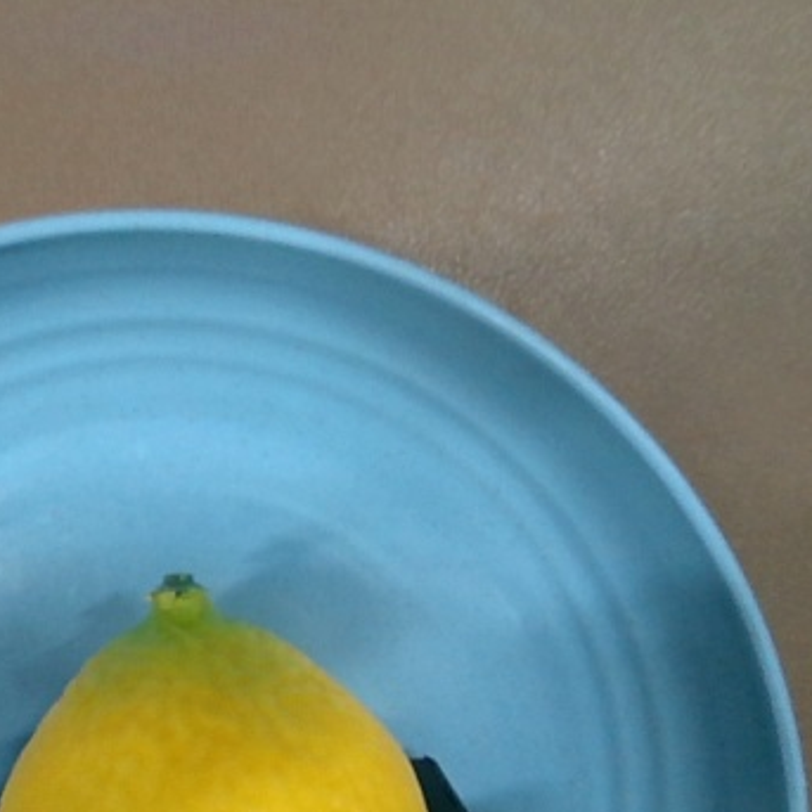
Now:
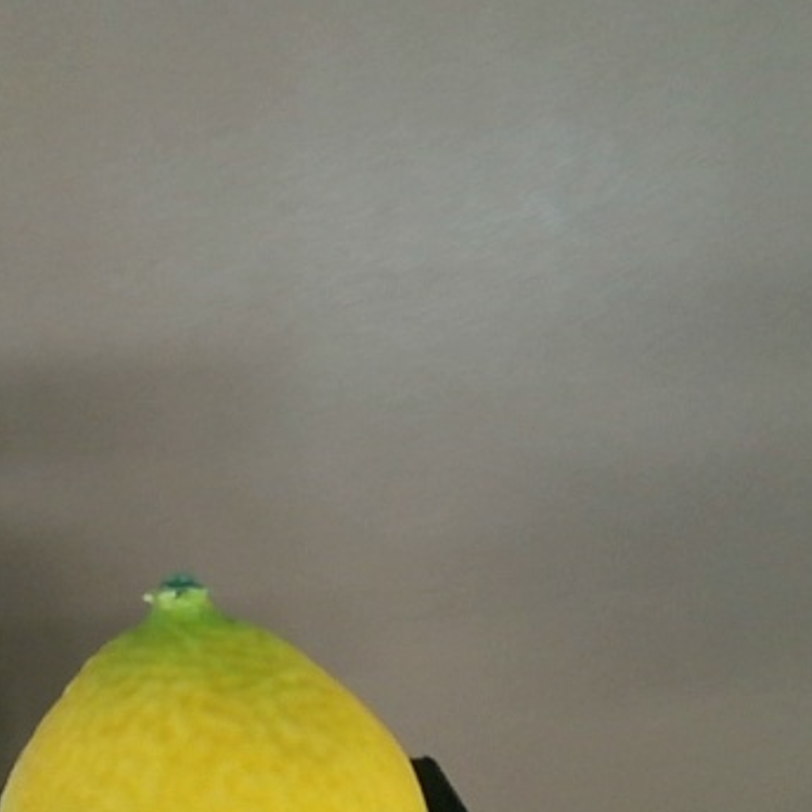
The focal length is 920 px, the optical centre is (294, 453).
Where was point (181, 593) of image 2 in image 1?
moved
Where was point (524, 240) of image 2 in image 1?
out of view
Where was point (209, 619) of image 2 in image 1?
moved
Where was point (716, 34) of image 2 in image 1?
out of view
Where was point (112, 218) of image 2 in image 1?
out of view
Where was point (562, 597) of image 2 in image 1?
out of view
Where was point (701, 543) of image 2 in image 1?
out of view
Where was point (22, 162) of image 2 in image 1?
out of view
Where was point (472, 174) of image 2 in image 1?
out of view
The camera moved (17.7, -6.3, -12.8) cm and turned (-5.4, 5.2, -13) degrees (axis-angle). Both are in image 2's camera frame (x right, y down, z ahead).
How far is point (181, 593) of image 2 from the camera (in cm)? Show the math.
Match in image 1: it moved, so can't triangulate
Depth ≈ 13.1 cm
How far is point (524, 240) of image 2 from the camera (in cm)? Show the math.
Match in image 1: out of view, so can't triangulate
Depth ≈ 29.2 cm
